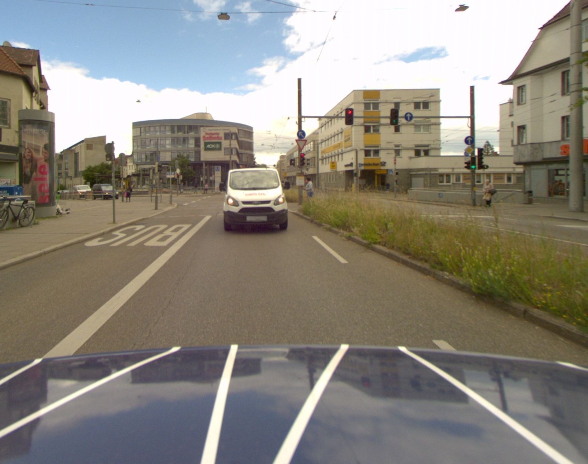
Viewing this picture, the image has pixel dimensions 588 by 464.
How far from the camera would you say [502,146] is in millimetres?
61883

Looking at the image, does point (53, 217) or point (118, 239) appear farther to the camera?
point (53, 217)

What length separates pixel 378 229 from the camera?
821cm

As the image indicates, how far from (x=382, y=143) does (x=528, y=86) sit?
77.9 feet

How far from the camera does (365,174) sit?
54.4 meters

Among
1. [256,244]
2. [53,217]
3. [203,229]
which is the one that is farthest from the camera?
[53,217]

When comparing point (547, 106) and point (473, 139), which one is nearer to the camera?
point (473, 139)

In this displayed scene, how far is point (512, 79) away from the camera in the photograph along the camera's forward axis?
27.0 m

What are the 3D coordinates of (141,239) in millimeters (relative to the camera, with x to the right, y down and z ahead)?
(-4500, 265, 9077)

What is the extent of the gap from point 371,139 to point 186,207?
35780mm

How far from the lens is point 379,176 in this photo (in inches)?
2151

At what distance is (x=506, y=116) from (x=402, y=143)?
23874mm

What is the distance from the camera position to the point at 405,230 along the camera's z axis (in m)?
8.12

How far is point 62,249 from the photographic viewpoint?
23.5ft

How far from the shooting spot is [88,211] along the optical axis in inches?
687

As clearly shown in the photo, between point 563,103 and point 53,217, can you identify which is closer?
point 53,217

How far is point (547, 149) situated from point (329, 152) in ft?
134

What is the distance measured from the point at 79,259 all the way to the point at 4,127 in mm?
18353

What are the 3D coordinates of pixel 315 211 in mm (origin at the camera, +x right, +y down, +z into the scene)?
(687, -802, 12436)

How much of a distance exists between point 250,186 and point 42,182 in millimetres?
9310

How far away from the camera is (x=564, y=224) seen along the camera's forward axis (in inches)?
633

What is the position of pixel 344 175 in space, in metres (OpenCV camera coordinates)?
(7.76, -9.38, 54.50)

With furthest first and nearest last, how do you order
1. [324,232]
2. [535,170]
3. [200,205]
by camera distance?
[535,170] > [200,205] > [324,232]
